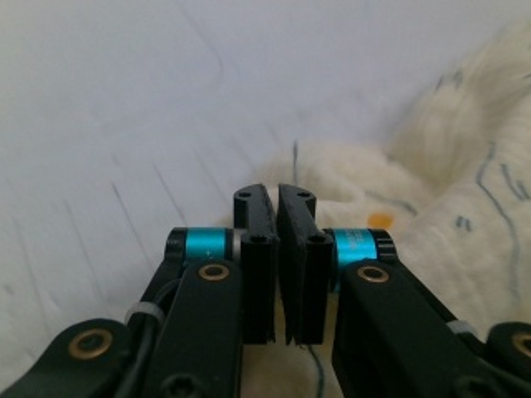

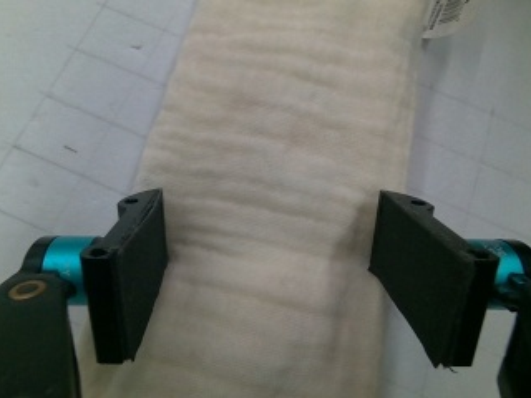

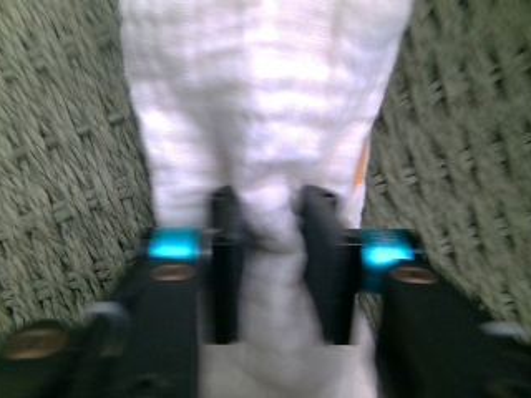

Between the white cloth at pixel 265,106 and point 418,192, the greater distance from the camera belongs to point 418,192.
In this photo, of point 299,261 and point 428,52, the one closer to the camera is point 299,261.
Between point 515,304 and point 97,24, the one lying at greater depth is point 515,304.
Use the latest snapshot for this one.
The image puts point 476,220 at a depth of 12.4 centimeters.
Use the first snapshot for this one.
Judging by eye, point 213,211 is 15.0 centimeters from the camera.
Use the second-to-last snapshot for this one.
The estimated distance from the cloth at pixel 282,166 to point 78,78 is 7.3 centimeters.
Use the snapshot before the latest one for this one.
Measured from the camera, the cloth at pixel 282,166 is 11.6 centimeters away.
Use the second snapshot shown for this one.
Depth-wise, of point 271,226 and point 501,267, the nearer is point 501,267.
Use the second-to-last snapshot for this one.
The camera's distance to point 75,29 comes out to 11.8 centimeters.
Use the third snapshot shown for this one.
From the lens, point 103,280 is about 10.9 centimeters away.
